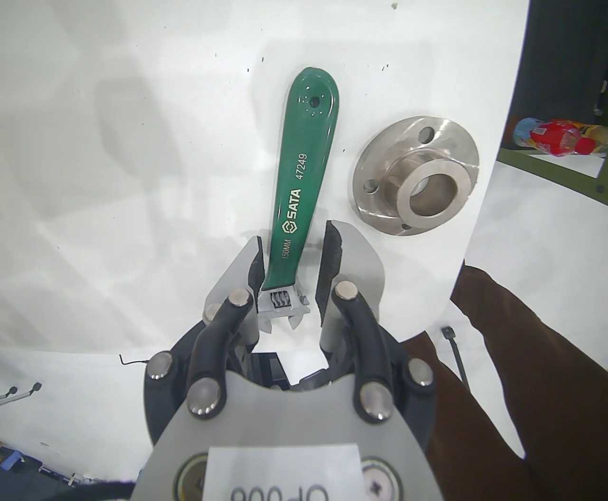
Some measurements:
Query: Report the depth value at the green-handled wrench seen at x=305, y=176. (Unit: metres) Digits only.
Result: 0.106
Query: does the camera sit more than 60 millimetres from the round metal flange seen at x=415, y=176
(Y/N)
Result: Y.
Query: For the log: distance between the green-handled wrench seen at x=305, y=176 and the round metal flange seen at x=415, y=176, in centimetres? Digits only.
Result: 4.7
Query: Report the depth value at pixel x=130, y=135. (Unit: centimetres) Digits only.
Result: 10.8
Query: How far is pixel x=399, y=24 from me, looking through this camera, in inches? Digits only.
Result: 3.2
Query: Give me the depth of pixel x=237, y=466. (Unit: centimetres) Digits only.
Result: 4.5
